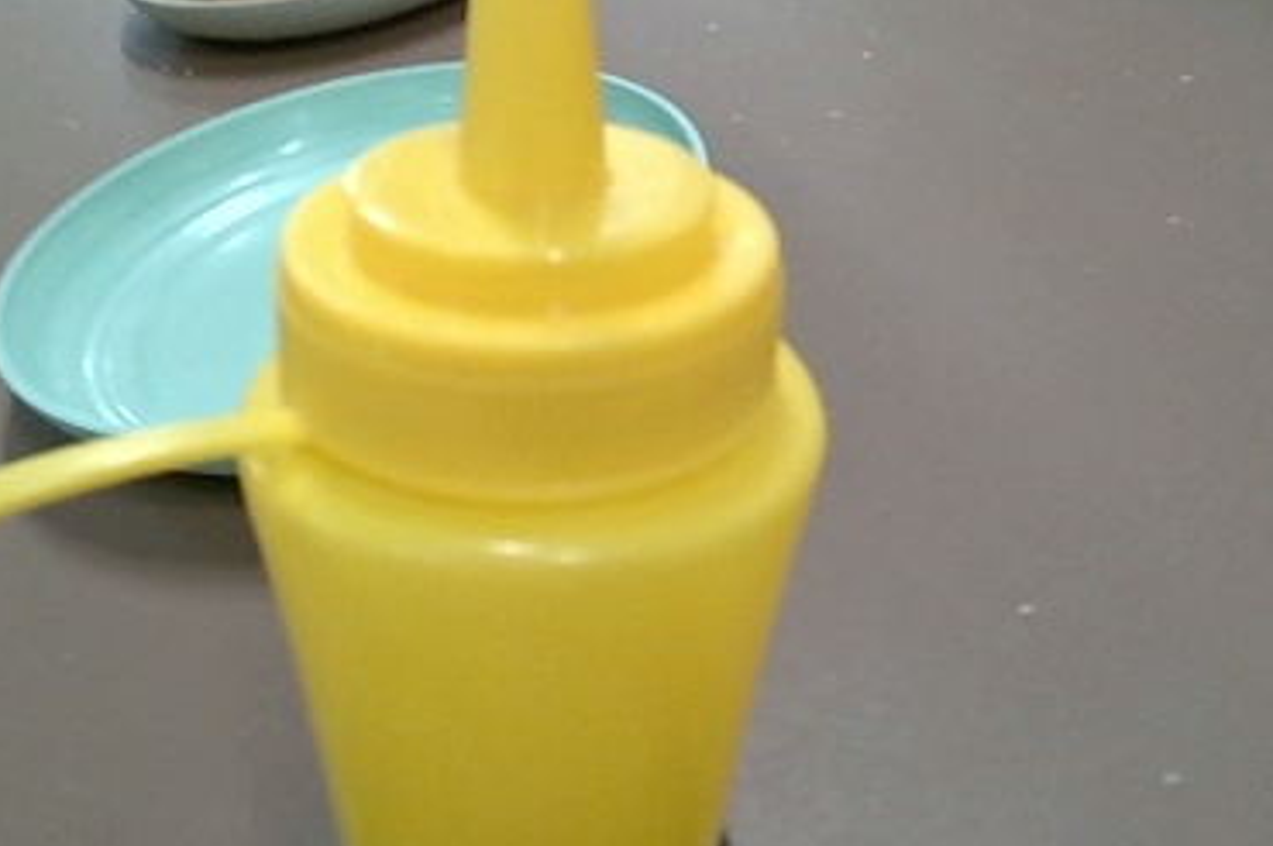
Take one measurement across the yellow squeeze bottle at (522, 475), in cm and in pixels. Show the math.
Actual size ≈ 3.1 cm
Edge pixels: (285, 423), (796, 537)
Size in pixels = √((796 − 285)² + (537 − 423)²) = 524 px
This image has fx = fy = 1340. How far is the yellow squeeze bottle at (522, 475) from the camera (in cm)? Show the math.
Depth = focal length × actual size / size in pixels = 1340 × 3.1 / 524 = 7.9 cm
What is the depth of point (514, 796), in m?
0.086
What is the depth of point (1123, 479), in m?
0.281
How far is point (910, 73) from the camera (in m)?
0.456
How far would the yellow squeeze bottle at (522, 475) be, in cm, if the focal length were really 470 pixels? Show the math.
Depth = focal length × actual size / size in pixels = 470 × 3.1 / 524 = 2.8 cm
